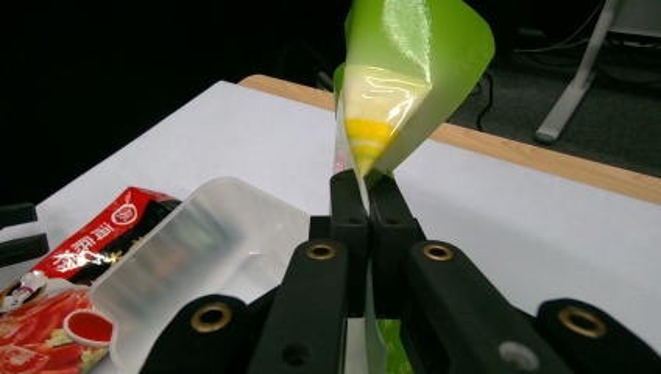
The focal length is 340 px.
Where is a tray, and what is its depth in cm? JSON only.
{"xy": [186, 257], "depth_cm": 27.6}
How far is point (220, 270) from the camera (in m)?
0.316
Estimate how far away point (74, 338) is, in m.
0.264
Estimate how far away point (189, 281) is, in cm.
28.7
